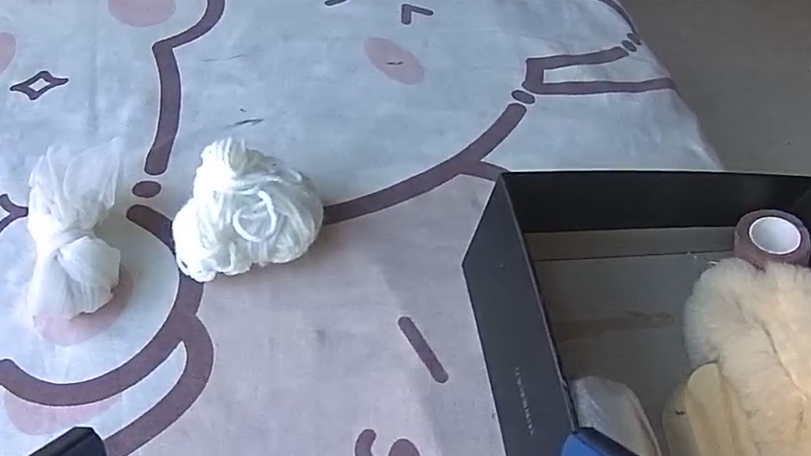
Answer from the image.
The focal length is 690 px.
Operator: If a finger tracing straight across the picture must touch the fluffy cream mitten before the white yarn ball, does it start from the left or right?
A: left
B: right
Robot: B
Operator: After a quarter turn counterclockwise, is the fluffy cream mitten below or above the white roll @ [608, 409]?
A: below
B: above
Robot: B
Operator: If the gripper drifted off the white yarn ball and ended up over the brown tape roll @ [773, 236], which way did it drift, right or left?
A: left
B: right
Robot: B
